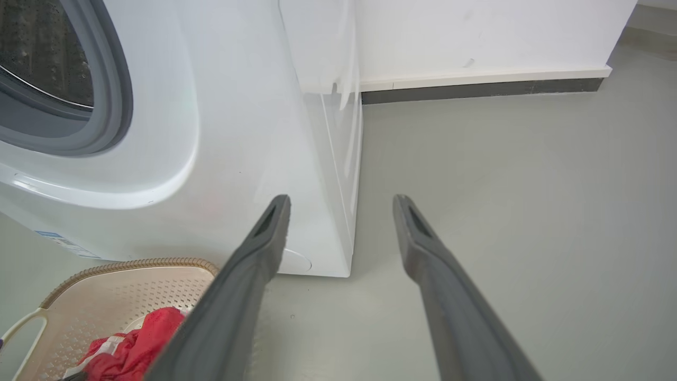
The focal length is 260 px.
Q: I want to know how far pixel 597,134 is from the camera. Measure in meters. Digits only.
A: 0.616
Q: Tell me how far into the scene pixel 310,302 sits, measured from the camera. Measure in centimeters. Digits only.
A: 46.4
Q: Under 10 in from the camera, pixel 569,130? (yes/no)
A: No
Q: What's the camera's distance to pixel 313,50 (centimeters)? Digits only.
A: 23.0
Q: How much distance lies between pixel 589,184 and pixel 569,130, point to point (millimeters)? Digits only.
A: 184
